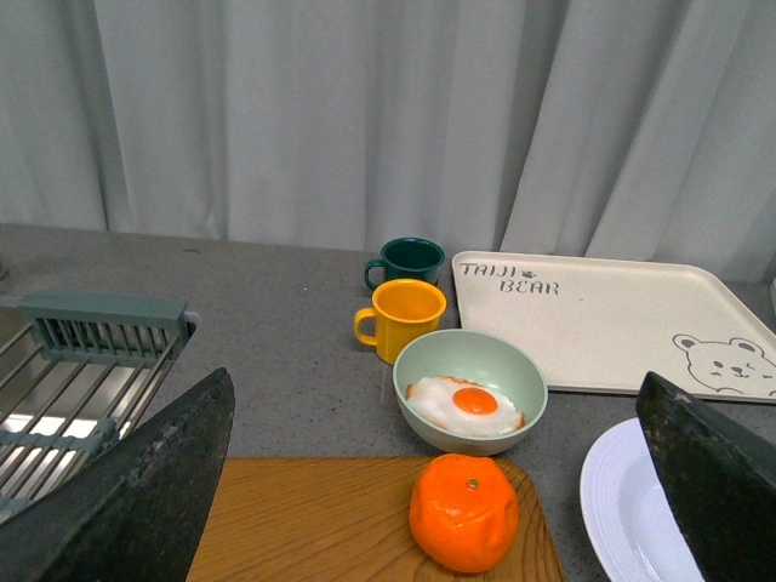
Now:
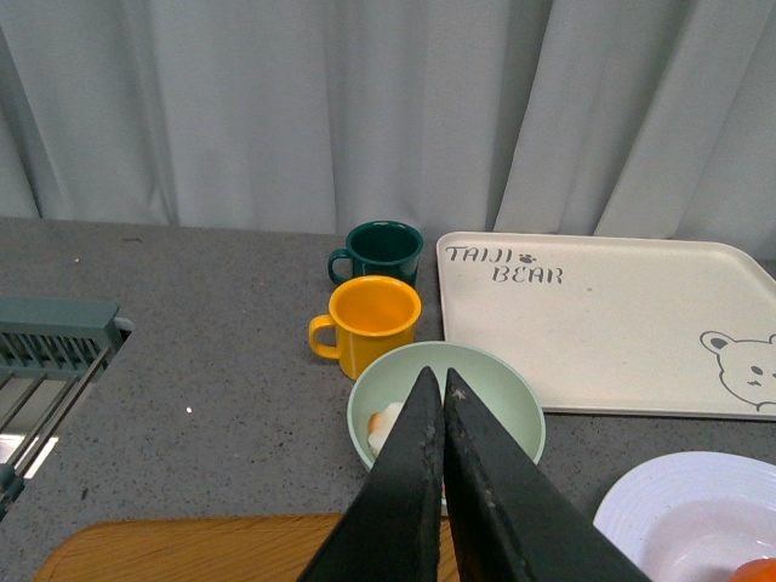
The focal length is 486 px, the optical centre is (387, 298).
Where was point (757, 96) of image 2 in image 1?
[714, 144]
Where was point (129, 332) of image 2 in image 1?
[195, 324]
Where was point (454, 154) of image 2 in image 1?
[468, 185]
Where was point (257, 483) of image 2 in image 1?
[317, 435]
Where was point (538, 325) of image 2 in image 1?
[539, 326]
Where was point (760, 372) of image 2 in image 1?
[721, 366]
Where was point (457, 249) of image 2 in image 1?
[469, 265]
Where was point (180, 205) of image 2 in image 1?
[231, 223]
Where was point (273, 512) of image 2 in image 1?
[332, 455]
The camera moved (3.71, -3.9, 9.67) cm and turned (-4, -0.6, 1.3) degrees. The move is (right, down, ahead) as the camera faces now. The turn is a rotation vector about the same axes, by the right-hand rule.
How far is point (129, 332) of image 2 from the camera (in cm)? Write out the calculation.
Same point in image 1: (195, 324)
Lens distortion: small
Corrected for the turn = (195, 324) rotated by (4, 0.6, -1.3) degrees = (201, 294)
Shift in x = 201 − 129 = 72 px
Pixels from centre = 201 − 387 = -186 px
Depth = (focal length × move right − pixels from centre × move ahead) / shift = (486 × 3.71 − (-186) × 9.67) / 72 = (1803.06 − (-1798.62)) / 72 = 3601.68 / 72 = 50.0 cm
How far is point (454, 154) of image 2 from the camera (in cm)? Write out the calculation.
Same point in image 1: (468, 185)
Lens distortion: small
Corrected for the turn = (468, 185) rotated by (4, 0.6, -1.3) degrees = (472, 146)
Shift in x = 472 − 454 = 18 px
Pixels from centre = 472 − 387 = 85 px
Depth = (focal length × move right − pixels from centre × move ahead) / shift = (486 × 3.71 − 85 × 9.67) / 18 = (1803.06 − 821.95) / 18 = 981.11 / 18 = 54.5 cm
